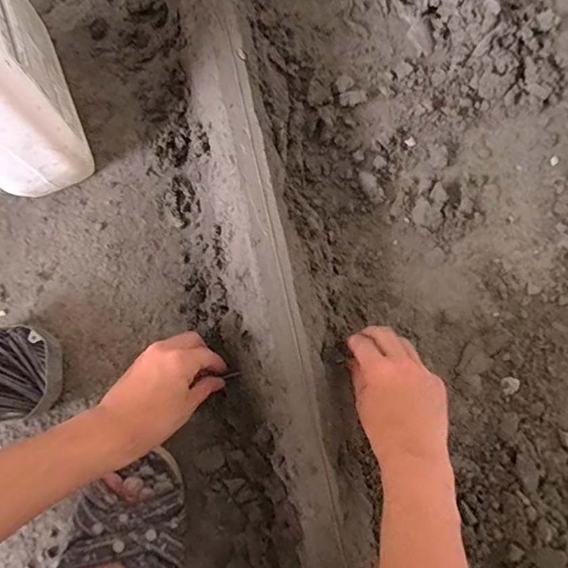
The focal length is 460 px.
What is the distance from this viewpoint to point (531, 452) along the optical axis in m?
0.477

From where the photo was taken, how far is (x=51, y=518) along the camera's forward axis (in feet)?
1.587

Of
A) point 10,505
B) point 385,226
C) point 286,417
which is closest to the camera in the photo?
point 10,505

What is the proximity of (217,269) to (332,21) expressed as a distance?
35.8cm

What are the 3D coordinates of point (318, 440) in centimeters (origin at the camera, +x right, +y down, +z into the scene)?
(3.1, 13.6, 41.5)

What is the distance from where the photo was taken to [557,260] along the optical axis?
51.3cm

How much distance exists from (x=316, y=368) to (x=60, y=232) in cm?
32.8

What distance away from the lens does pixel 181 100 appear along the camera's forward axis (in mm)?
526

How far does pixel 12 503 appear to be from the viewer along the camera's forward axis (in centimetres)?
30.6

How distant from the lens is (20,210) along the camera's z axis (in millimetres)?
524

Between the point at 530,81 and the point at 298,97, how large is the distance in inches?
11.18

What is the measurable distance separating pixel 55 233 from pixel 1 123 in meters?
0.168

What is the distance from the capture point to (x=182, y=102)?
0.526m

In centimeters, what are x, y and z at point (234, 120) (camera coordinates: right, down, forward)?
(-5.0, -16.7, 45.9)

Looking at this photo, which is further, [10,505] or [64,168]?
[64,168]

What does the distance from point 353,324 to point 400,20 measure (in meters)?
0.389

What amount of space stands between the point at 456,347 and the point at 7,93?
0.481 meters

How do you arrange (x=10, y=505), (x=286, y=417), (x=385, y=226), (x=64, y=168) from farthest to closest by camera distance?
(x=385, y=226), (x=64, y=168), (x=286, y=417), (x=10, y=505)

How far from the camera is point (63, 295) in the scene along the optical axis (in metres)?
0.512

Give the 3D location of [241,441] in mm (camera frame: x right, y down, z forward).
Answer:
(-43, 157, 478)

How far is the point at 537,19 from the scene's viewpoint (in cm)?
54.5

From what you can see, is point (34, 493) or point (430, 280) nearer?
point (34, 493)
